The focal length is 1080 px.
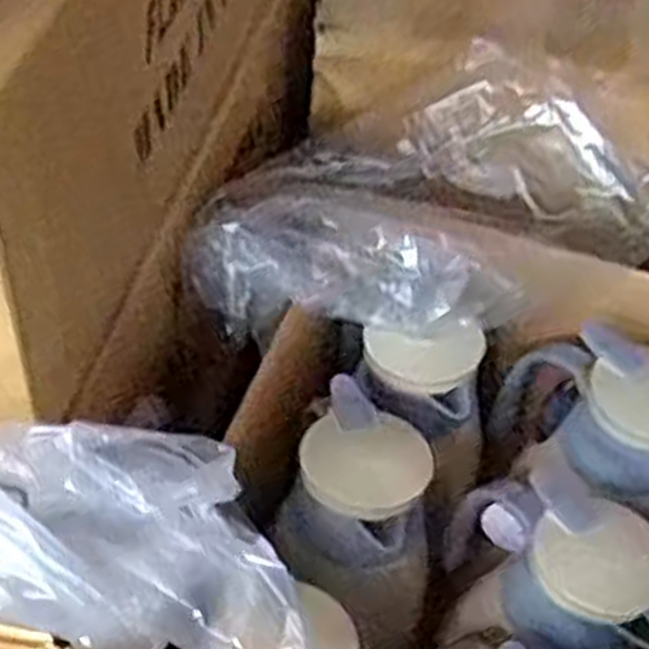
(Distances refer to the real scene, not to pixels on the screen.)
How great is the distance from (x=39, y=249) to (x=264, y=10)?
1.545 feet

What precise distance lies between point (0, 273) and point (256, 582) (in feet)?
0.629

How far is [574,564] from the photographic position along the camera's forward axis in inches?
25.91

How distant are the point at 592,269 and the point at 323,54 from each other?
304 millimetres

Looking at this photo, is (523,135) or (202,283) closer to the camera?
(202,283)

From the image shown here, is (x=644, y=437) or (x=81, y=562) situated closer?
(x=81, y=562)

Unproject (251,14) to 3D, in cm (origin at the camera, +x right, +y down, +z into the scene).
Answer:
(-6.0, -24.0, 90.9)

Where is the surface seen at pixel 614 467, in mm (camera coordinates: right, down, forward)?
(206, 103, 776)

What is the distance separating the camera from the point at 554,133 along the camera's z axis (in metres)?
0.849

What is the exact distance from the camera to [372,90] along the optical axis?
3.129 feet

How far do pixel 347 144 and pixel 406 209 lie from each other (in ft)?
0.240

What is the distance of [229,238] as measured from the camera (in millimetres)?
714

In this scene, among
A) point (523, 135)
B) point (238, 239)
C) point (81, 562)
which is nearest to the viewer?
point (81, 562)

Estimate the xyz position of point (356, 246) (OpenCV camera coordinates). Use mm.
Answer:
(20, -49, 745)

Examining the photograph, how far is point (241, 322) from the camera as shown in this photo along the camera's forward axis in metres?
0.740

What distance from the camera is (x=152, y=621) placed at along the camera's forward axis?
0.536 metres

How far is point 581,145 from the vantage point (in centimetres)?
84.7

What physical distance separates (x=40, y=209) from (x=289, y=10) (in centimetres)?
52.7

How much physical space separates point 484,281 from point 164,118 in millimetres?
251

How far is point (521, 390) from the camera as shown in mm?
879

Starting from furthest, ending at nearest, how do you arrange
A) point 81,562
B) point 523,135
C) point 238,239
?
1. point 523,135
2. point 238,239
3. point 81,562

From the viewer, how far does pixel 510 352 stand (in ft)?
3.003
